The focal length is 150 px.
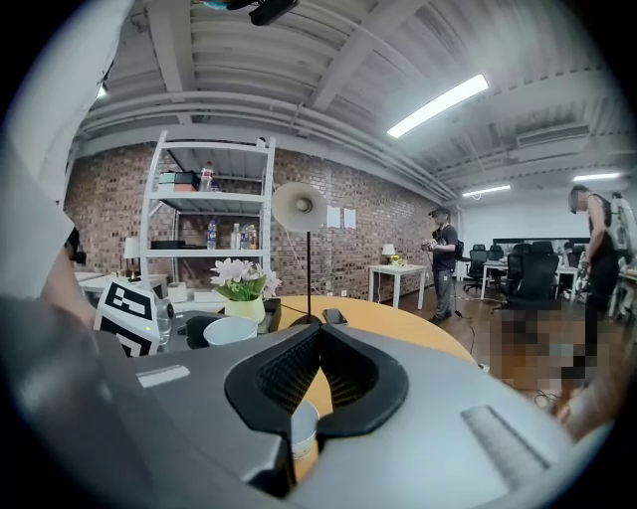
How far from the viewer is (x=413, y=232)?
9.563 ft

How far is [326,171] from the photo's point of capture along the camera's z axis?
1990 millimetres

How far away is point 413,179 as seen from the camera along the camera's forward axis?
2681 mm

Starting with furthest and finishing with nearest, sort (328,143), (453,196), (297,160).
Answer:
(453,196)
(328,143)
(297,160)

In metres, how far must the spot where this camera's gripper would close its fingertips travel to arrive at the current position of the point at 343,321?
0.494

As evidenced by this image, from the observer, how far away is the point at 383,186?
2.500 m

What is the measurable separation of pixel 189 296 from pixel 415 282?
3.827m

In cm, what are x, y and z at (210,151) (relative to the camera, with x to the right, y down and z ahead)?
(-92.0, -83.6, 94.2)

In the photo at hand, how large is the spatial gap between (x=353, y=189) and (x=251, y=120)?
176.7 cm

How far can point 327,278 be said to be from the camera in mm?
2019

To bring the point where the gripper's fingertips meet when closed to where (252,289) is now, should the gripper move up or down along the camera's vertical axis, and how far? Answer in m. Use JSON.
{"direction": "down", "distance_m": 0.061}

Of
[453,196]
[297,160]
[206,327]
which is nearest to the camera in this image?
[206,327]

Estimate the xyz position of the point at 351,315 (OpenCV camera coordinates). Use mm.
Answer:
(135, 281, 624)

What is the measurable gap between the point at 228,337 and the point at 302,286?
1.707 meters

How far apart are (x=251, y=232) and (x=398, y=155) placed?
2.417 meters

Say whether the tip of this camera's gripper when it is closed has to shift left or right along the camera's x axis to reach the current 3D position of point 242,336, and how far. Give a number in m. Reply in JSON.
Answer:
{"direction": "left", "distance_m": 0.114}

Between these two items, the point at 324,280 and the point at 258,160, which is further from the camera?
the point at 324,280

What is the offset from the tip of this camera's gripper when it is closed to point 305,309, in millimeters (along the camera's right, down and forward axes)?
(-71, 225, 586)

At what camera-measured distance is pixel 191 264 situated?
1.311 m

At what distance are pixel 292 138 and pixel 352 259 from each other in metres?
1.940

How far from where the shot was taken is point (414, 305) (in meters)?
2.350

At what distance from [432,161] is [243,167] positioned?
3.513m

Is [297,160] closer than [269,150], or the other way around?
[269,150]

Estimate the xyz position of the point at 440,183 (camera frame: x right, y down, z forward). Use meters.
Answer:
(2.684, -1.546, 2.687)

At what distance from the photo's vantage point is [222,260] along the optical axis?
4.798 feet

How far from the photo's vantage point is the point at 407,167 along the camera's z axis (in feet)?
7.580

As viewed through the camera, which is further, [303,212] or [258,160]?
[258,160]
